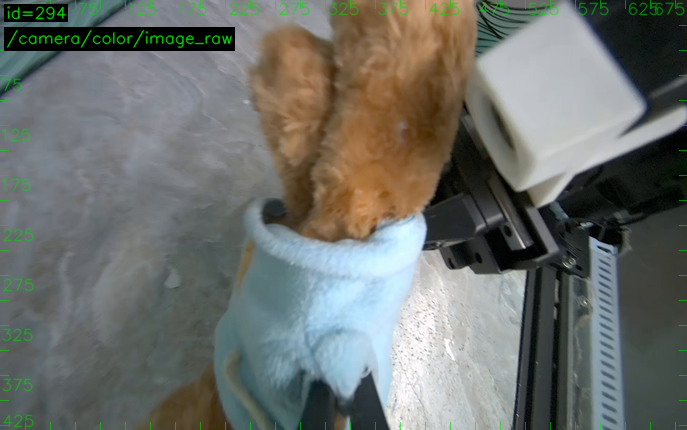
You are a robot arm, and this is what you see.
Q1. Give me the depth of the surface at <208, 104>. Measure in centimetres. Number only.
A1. 34.6

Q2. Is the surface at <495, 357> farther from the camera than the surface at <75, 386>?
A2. Yep.

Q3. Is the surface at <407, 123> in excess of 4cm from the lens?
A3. Yep.

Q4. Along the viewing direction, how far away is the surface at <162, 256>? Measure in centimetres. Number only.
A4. 26.7

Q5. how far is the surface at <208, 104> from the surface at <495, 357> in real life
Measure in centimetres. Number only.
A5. 48.6

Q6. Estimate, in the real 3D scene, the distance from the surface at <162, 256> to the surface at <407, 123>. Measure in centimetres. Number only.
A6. 29.1

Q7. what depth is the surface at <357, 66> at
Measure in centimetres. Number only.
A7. 8.9

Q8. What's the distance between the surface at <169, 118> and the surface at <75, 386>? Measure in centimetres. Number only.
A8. 29.3

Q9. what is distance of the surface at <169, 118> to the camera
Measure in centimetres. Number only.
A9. 32.8

